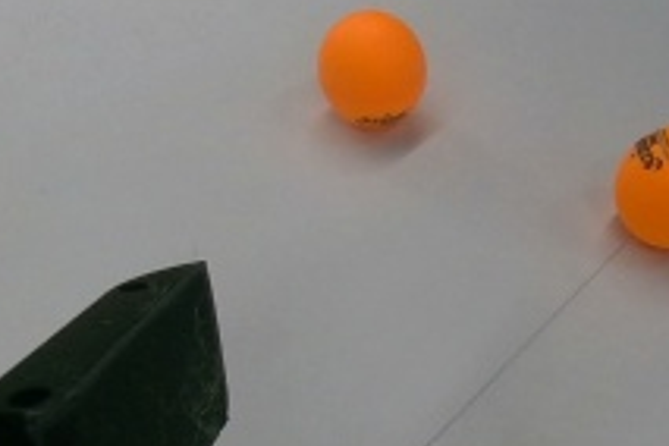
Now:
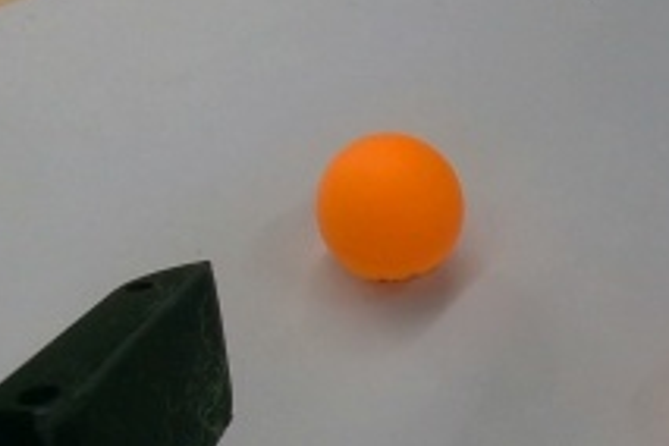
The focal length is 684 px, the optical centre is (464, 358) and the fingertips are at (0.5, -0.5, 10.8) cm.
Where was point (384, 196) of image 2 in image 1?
[367, 51]
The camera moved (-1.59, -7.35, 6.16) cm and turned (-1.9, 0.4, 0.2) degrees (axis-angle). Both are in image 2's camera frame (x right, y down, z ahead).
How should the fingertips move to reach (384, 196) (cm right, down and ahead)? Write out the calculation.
In image 1: (367, 51)
Lens distortion: small
Corrected for the turn = (367, 51) rotated by (1.9, -0.4, -0.2) degrees = (359, 23)
Parallax in y = 23 − 196 = -173 px
Pixels from centre = 23 − 358 = -335 px
Depth = (focal length × move down − pixels from centre × move ahead) ÷ parallax = (684 × (-7.35) − (-335) × 6.16) ÷ (-173) = (-5027.4 − (-2063.6)) ÷ (-173) = -2963.8 ÷ (-173) = 17.1 cm
Right of the camera = (x − centre x) × depth ÷ focal length = (384 − 464) × 17.1 ÷ 684 = -2.0 cm
Down from the camera = (y − centre y) × depth ÷ focal length = (196 − 358) × 17.1 ÷ 684 = -4.1 cm
Offset = (right, down, depth) − fingertips = (-2.0, -4.1, 17.1) − (0.5, -0.5, 10.8) = (-2.5, -3.6, 6.3) cm
Between the fingers? no
